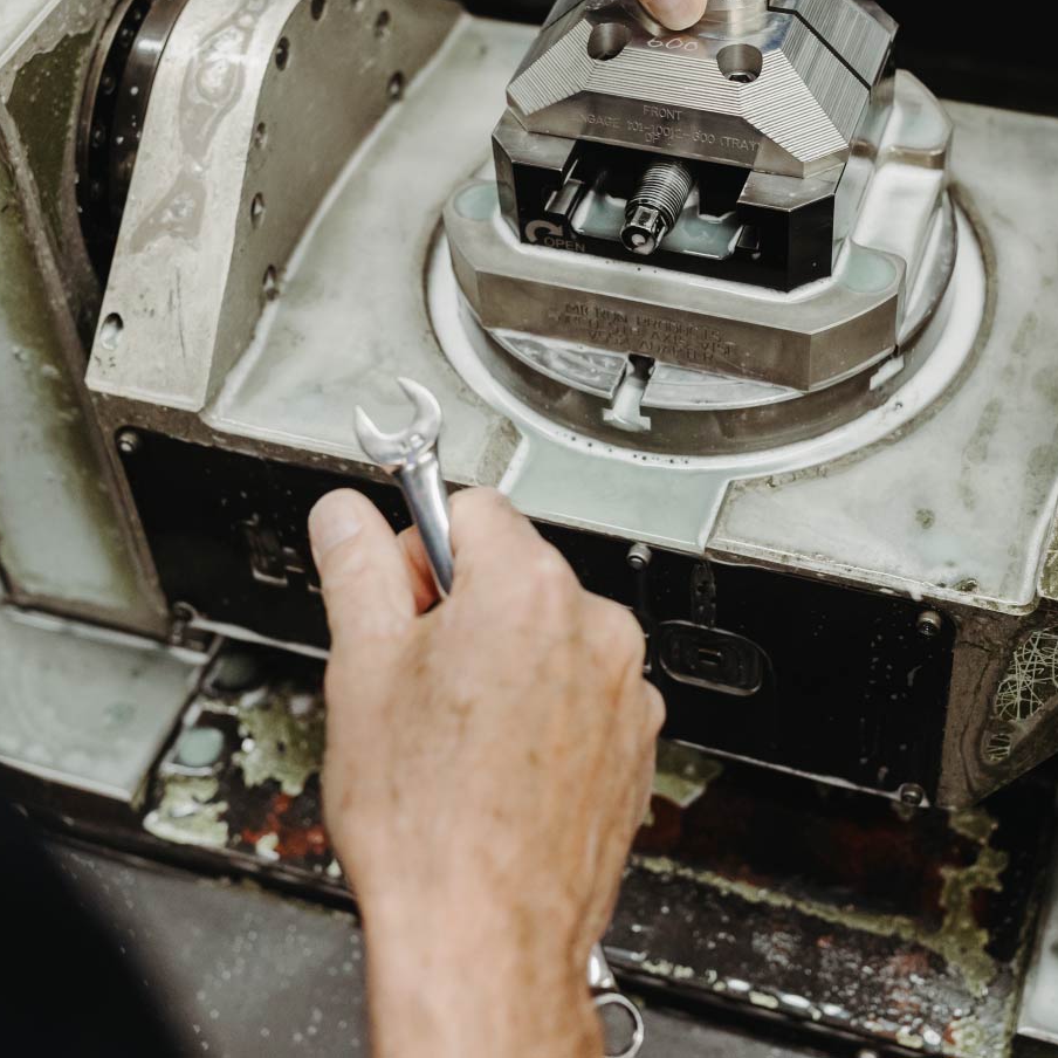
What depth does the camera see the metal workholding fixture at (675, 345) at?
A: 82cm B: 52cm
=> A
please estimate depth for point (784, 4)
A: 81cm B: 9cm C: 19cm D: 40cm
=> A
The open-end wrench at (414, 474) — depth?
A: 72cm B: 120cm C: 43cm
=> A
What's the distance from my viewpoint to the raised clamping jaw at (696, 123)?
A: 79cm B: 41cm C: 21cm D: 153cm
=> A
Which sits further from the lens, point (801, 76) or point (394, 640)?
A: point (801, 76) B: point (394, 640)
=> A
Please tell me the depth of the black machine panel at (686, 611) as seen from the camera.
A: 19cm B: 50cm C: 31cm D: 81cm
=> D
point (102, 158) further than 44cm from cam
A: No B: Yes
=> B
